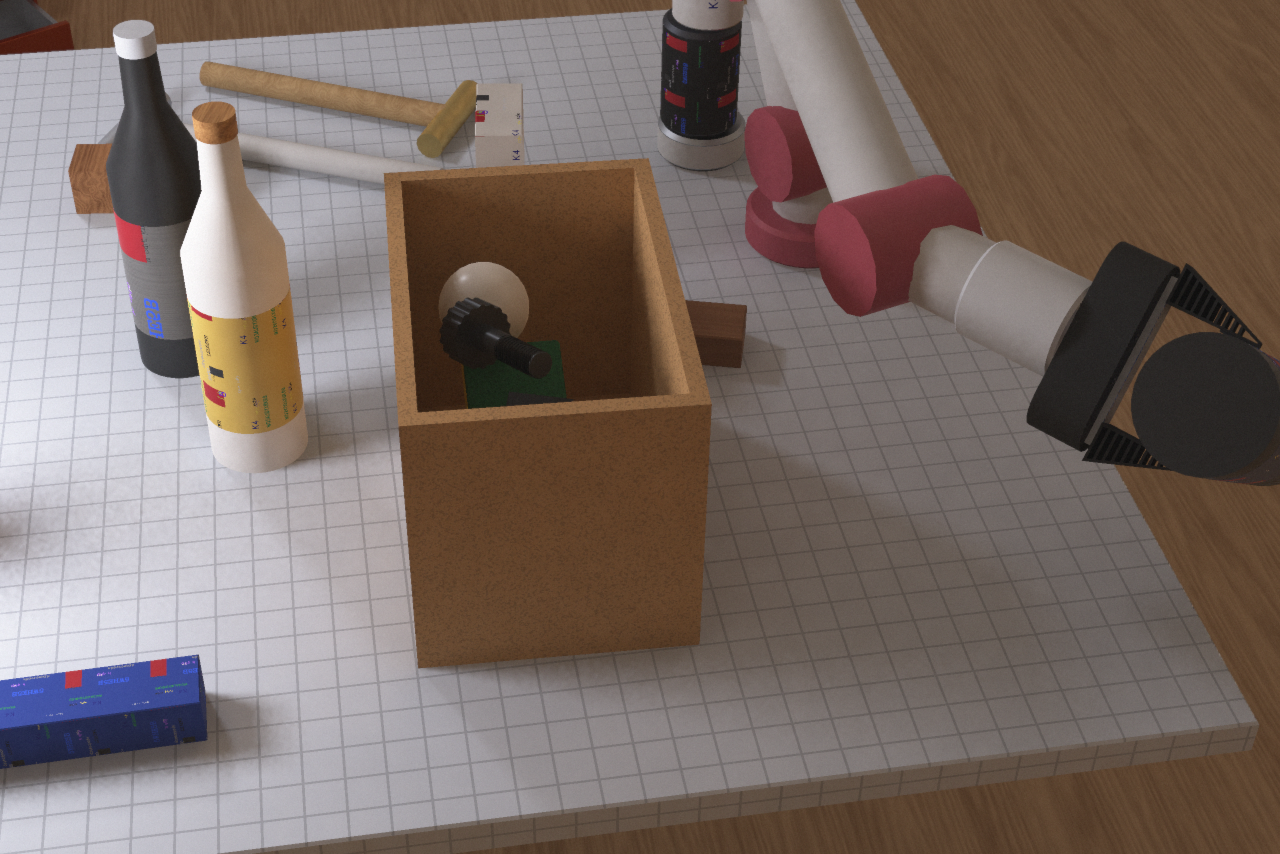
Give the depth of the bottle near (153, 204) relative to the camera. (in metres) A rough figure will do.
Answer: 1.5
Check if the can near (699, 78) is closer to camera than the bolt near (488, 339). Return a boolean.
Answer: false
What depth does the camera see the hammer near (353, 101) at in metres? A rough figure will do.
Answer: 1.9
What's the z-distance of the point at (399, 105) from the camera in metres? A rough figure will do.
Answer: 1.9
